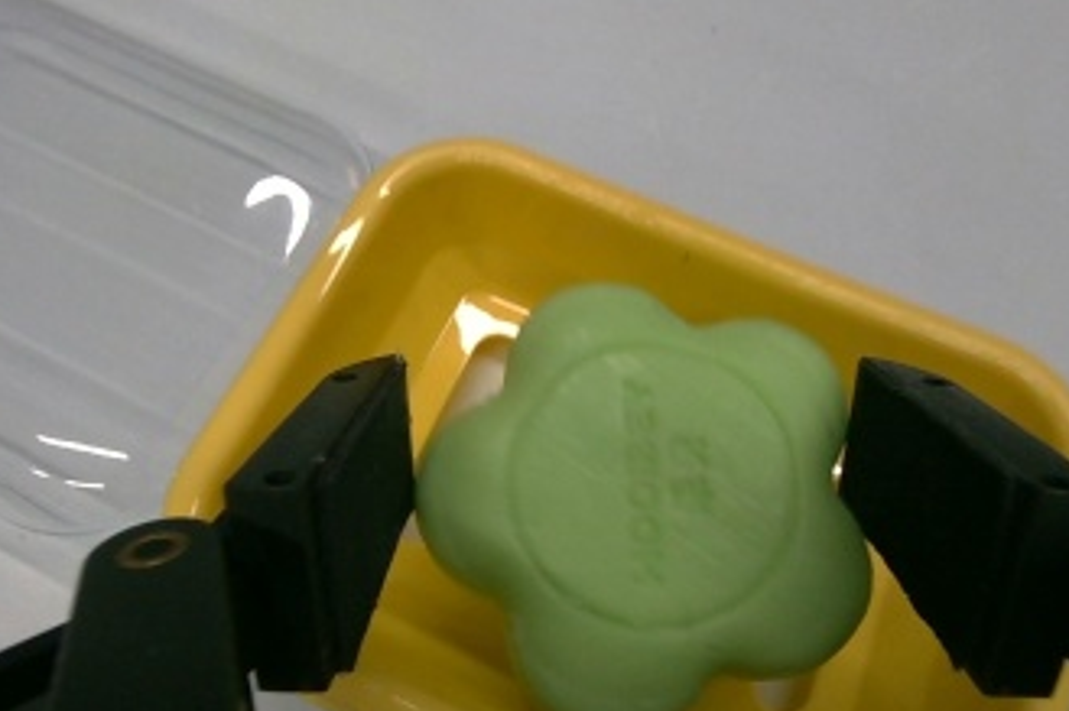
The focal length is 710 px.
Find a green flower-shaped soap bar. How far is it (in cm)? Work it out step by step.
Position in the image: (644, 543)
Endpoints: (570, 291), (711, 679)
Size in the image = √((711 − 570)² + (679 − 291)²) = 413 px
Physical size ≈ 5.8 cm
Depth = focal length × physical size / size in the image = 710 × 5.8 / 413 = 10.0 cm
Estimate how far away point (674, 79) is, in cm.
17.8
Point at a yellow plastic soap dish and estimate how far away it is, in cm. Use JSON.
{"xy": [924, 336], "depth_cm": 11.6}
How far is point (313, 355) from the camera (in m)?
0.116
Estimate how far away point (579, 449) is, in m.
0.096
